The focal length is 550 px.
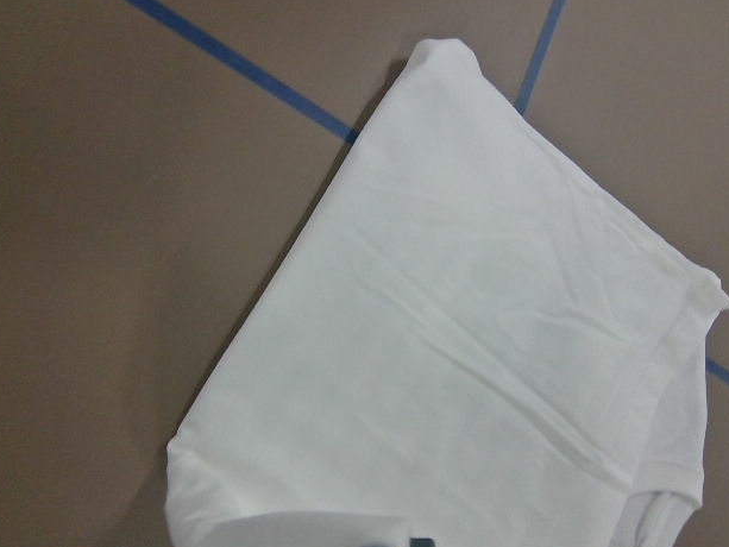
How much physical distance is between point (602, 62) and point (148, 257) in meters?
0.378

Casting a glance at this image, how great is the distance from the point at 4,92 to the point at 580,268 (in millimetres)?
377

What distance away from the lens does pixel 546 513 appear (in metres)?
0.377

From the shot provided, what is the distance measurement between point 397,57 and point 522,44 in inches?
4.30

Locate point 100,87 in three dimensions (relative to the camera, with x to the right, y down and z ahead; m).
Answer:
(-0.141, -0.099, 0.294)

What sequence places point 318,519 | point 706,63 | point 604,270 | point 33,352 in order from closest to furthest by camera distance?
point 318,519 → point 33,352 → point 604,270 → point 706,63

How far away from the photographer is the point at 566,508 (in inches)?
15.16

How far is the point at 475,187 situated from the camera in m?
0.382

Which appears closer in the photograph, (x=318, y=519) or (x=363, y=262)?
(x=318, y=519)

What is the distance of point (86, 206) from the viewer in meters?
0.285

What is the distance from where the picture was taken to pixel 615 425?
408 mm

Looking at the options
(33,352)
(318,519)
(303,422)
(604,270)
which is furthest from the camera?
(604,270)

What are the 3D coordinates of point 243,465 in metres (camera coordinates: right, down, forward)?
(-0.066, 0.105, 0.301)

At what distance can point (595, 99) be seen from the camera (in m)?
0.438

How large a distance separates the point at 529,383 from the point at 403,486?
11.5cm

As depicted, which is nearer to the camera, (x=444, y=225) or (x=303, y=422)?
(x=303, y=422)

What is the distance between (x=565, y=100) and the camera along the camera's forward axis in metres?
0.425

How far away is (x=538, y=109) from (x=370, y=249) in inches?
7.01

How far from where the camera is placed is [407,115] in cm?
36.7

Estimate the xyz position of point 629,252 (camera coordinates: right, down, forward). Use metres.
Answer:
(0.207, -0.016, 0.432)

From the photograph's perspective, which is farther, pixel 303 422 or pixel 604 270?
pixel 604 270

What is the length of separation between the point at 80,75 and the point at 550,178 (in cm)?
31.2

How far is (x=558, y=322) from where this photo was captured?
39.7cm
